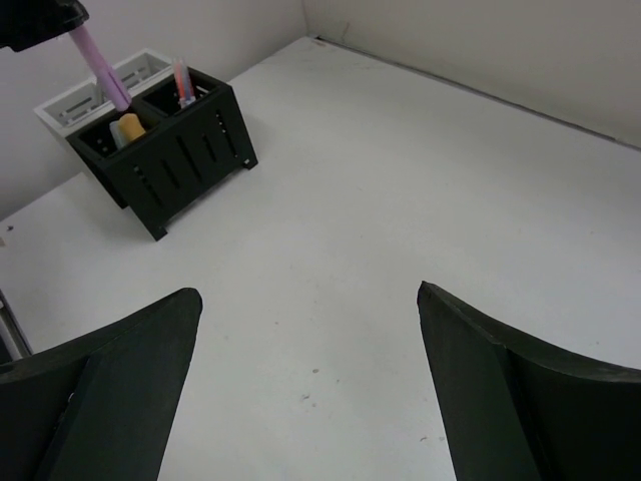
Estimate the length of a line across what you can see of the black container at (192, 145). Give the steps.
Actual size: about 15.0 cm
Opposite edges: (135, 96), (207, 190)
Size in the image = sqrt((207 - 135)^2 + (190 - 96)^2) = 118 px
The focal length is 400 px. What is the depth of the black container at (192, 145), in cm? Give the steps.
Distance from the camera = focal length * actual size / size in the image = 400 * 15.0 / 118 = 50.8 cm
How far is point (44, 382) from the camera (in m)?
0.068
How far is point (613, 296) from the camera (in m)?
0.395
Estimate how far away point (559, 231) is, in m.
0.450
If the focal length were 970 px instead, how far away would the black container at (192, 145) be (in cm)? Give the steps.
Distance from the camera = focal length * actual size / size in the image = 970 * 15.0 / 118 = 123.3 cm
